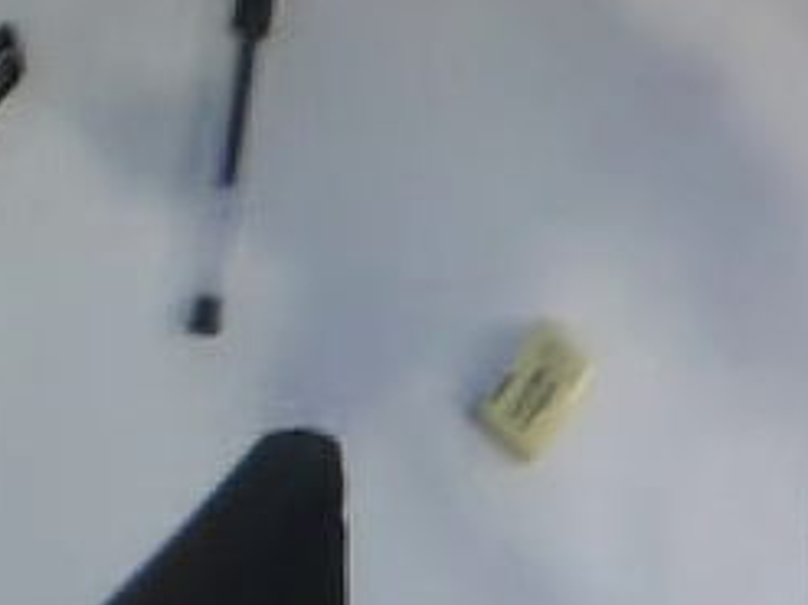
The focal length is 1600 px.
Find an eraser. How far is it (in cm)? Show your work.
Position in the image: (531, 403)
Edge pixels: (502, 442), (573, 344)
Size in pixels = sqrt((573 - 502)**2 + (442 - 344)**2) = 121 px
Real size ~ 3.4 cm
Distance from the camera = focal length * real size / size in pixels = 1600 * 3.4 / 121 = 45.0 cm
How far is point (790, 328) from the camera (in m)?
0.50
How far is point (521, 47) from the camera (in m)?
0.49
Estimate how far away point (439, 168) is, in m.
0.46
